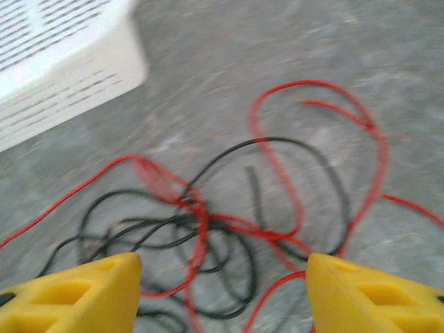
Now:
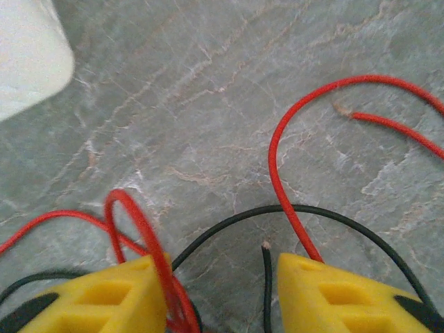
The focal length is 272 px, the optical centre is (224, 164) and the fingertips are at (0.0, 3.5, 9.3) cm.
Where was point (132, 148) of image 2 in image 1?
[177, 119]
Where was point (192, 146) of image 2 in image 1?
[211, 118]
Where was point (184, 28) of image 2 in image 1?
[210, 53]
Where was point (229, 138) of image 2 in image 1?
[233, 113]
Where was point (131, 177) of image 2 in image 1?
[175, 135]
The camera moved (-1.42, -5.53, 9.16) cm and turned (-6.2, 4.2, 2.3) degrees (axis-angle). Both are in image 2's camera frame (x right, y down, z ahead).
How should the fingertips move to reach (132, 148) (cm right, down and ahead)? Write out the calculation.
Same point in image 1: (177, 119)
Lens distortion: small
With the camera's turn undone = (177, 119) rotated by (6.2, -4.2, -2.3) degrees = (152, 90)
Parallax in y = 90 - 148 = -58 px
Pixels from centre = 90 - 164 = -74 px
Depth = (focal length * move down - pixels from centre * move ahead) / parallax = (272 * (-5.53) - (-74) * 9.16) / (-58) = (-1504.16 - (-677.84)) / (-58) = -826.32 / (-58) = 14.2 cm
Right of the camera = (x - centre x) * depth / focal length = (132 - 224) * 14.2 / 272 = -4.8 cm
Down from the camera = (y - centre y) * depth / focal length = (148 - 164) * 14.2 / 272 = -0.8 cm
From the fingertips = (right, down, depth) - fingertips = (-4.8, -0.8, 14.2) - (0.0, 3.5, 9.3) = (-4.8, -4.3, 4.9) cm
Between the fingers? no
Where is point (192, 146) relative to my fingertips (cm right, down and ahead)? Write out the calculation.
Same point in image 1: (211, 118)
Lens distortion: small
With the camera's turn undone = (211, 118) rotated by (6.2, -4.2, -2.3) degrees = (188, 88)
Parallax in y = 88 - 146 = -58 px
Pixels from centre = 88 - 164 = -76 px
Depth = (focal length * move down - pixels from centre * move ahead) / parallax = (272 * (-5.53) - (-76) * 9.16) / (-58) = (-1504.16 - (-696.16)) / (-58) = -808 / (-58) = 13.9 cm
Right of the camera = (x - centre x) * depth / focal length = (192 - 224) * 13.9 / 272 = -1.6 cm
Down from the camera = (y - centre y) * depth / focal length = (146 - 164) * 13.9 / 272 = -0.9 cm
From the fingertips = (right, down, depth) - fingertips = (-1.6, -0.9, 13.9) - (0.0, 3.5, 9.3) = (-1.6, -4.4, 4.6) cm
Between the fingers? no
